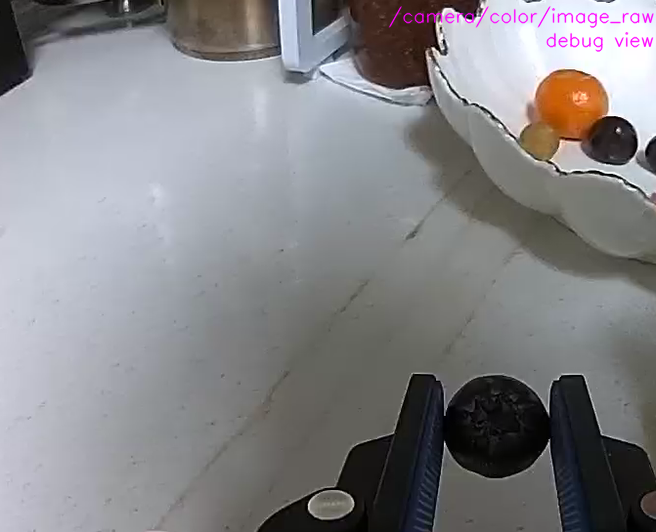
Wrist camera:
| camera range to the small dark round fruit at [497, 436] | 11.4 cm. |
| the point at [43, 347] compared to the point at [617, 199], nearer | The point at [617, 199]. |
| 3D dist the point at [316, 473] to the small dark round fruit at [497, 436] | 10.5 cm. |
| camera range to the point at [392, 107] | 38.5 cm. |
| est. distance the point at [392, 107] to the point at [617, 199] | 21.1 cm. |
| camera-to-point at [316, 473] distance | 20.4 cm. |
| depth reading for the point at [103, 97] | 43.3 cm. |
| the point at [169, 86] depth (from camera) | 43.4 cm. |
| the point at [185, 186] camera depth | 33.5 cm. |
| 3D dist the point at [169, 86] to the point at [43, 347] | 24.5 cm. |
